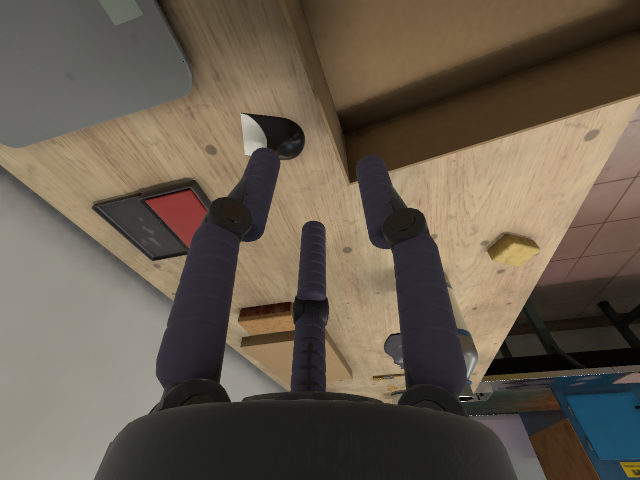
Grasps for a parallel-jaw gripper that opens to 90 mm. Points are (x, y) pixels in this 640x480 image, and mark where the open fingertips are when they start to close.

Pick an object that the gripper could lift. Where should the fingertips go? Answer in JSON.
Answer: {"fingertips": [[485, 257], [519, 230]]}

